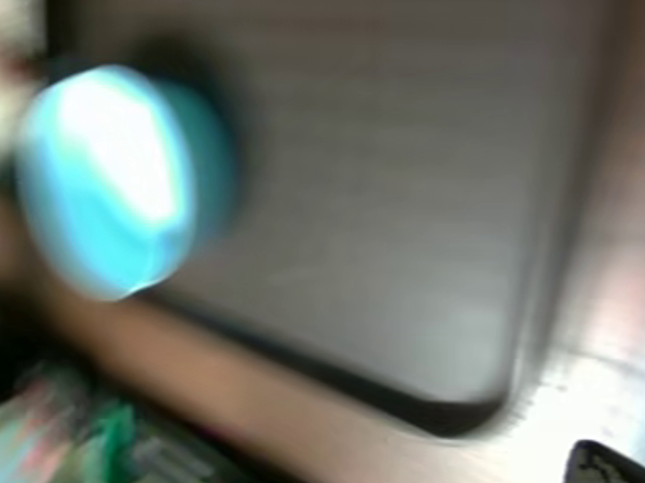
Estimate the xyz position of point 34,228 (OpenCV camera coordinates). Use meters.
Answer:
(-0.225, -0.011, 0.456)

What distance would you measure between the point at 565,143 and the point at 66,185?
0.274m

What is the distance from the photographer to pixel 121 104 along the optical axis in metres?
0.337

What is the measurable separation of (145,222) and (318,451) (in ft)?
0.568

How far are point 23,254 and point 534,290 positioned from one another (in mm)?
400

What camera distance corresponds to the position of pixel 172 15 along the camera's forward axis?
32.6 centimetres

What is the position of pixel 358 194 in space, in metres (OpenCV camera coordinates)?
(0.016, -0.022, 0.289)

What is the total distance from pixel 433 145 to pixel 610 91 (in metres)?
0.068

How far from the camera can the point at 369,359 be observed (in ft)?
1.011

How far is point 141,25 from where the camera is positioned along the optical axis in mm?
339

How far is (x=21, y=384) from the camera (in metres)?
0.467

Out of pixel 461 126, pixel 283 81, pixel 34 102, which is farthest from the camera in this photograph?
pixel 34 102

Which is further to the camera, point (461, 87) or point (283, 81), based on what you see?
point (283, 81)

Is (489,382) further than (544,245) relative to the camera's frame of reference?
Yes

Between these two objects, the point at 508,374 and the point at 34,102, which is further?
the point at 34,102

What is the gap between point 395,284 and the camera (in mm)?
289

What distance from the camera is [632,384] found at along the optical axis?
9.53 inches

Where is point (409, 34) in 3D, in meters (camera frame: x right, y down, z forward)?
(0.034, -0.084, 0.258)

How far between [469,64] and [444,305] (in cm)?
10.2

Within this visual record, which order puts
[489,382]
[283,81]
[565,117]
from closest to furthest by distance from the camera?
[565,117], [489,382], [283,81]

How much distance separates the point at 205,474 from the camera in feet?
1.272

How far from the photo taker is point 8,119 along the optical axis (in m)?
0.439

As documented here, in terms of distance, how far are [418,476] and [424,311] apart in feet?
0.300
